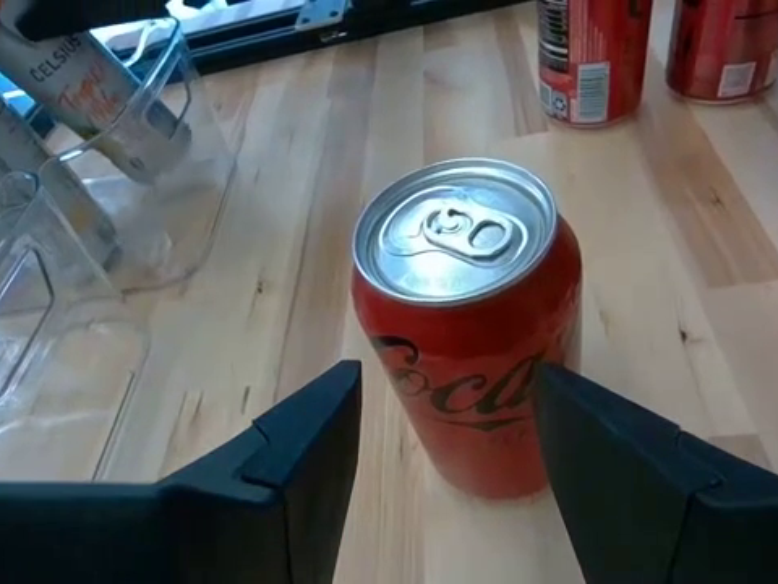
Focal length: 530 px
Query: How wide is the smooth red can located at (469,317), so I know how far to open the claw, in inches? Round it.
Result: Approximately 2in.
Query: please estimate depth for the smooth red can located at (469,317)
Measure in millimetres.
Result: Approximately 124mm.
